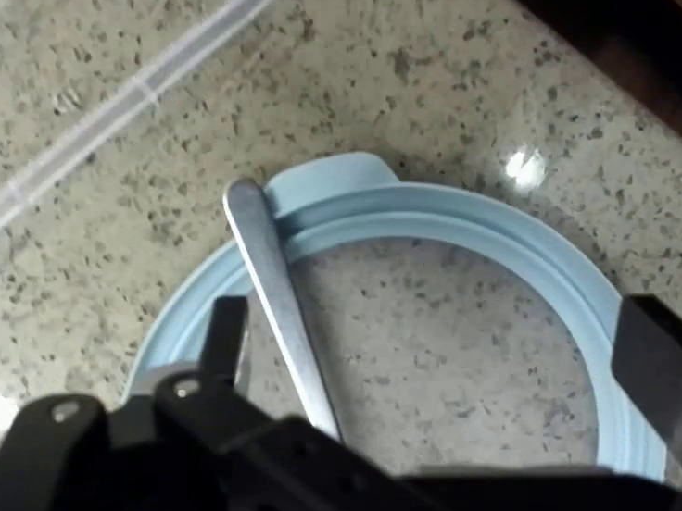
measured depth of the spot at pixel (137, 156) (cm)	22.3
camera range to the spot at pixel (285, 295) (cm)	22.0
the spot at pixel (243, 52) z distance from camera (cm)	22.6
